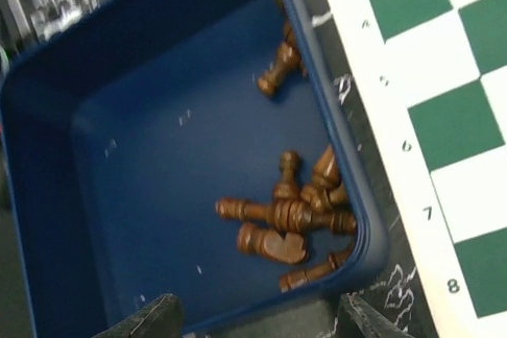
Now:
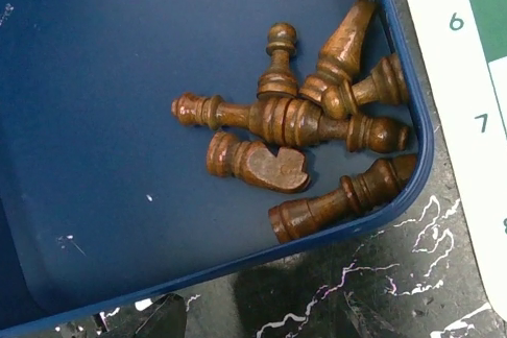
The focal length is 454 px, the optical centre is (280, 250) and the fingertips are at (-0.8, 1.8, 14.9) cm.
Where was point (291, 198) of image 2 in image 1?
[294, 268]
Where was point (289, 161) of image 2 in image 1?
[293, 242]
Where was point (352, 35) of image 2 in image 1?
[332, 159]
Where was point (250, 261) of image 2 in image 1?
[266, 306]
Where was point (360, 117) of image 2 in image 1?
[339, 212]
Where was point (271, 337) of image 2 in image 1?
out of view
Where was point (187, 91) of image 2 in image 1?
[225, 195]
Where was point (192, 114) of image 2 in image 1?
[228, 211]
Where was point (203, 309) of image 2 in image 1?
out of view
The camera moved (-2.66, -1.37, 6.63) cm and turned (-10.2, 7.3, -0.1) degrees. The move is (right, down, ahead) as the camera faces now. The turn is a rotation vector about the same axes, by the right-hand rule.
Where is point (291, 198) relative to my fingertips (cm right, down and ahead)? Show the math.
In image 1: (294, 268)
Lens distortion: small
Corrected for the turn = (294, 268) rotated by (10.2, -7.3, 0.1) degrees = (236, 187)
Shift in x = 236 − 291 = -55 px
Pixels from centre = 236 − 280 = -44 px
Depth = (focal length × move right − pixels from centre × move ahead) ÷ shift = (454 × (-2.66) − (-44) × 6.63) ÷ (-55) = (-1207.64 − (-291.72)) ÷ (-55) = -915.92 ÷ (-55) = 16.7 cm
Right of the camera = (x − centre x) × depth ÷ focal length = (291 − 280) × 16.7 ÷ 454 = 0.4 cm
Down from the camera = (y − centre y) × depth ÷ focal length = (198 − 250) × 16.7 ÷ 454 = -1.9 cm
Offset = (right, down, depth) − fingertips = (0.4, -1.9, 16.7) − (-0.8, 1.8, 14.9) = (1.2, -3.7, 1.8) cm
Is that point where the fingertips would close? no
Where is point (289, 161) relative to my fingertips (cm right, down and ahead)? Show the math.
In image 1: (293, 242)
Lens distortion: small
Corrected for the turn = (293, 242) rotated by (10.2, -7.3, 0.1) degrees = (235, 160)
Shift in x = 235 − 289 = -54 px
Pixels from centre = 235 − 280 = -45 px
Depth = (focal length × move right − pixels from centre × move ahead) ÷ shift = (454 × (-2.66) − (-45) × 6.63) ÷ (-54) = (-1207.64 − (-298.35)) ÷ (-54) = -909.29 ÷ (-54) = 16.8 cm
Right of the camera = (x − centre x) × depth ÷ focal length = (289 − 280) × 16.8 ÷ 454 = 0.3 cm
Down from the camera = (y − centre y) × depth ÷ focal length = (161 − 250) × 16.8 ÷ 454 = -3.3 cm
Offset = (right, down, depth) − fingertips = (0.3, -3.3, 16.8) − (-0.8, 1.8, 14.9) = (1.1, -5.1, 1.9) cm
Is that point where the fingertips would close? no
